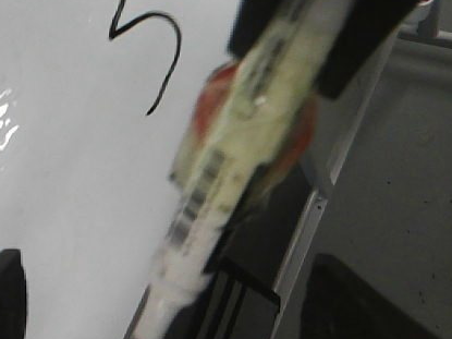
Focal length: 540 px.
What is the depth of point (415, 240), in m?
1.023
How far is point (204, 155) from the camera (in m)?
0.120
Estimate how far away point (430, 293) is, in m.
0.977
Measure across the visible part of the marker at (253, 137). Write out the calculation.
Physical size ~ 2.6 cm
Edge pixels: (199, 98), (289, 162)
Apparent size = sqrt((289 - 199)**2 + (162 - 98)**2) = 110 px
